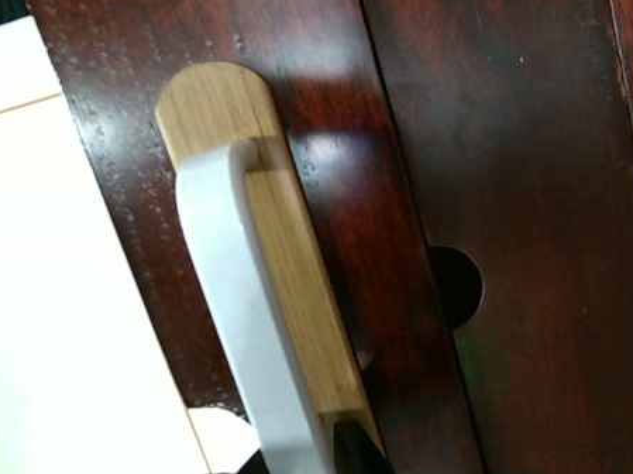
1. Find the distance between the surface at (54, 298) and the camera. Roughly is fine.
That's 275 mm.
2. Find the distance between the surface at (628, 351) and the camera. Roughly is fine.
That's 247 mm.
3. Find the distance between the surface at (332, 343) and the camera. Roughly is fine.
That's 144 mm.
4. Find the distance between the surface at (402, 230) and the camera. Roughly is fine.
That's 141 mm.
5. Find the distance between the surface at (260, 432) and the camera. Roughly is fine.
That's 125 mm.
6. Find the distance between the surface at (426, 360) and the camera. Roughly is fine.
That's 150 mm.
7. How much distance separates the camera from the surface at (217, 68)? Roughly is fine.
133 mm.
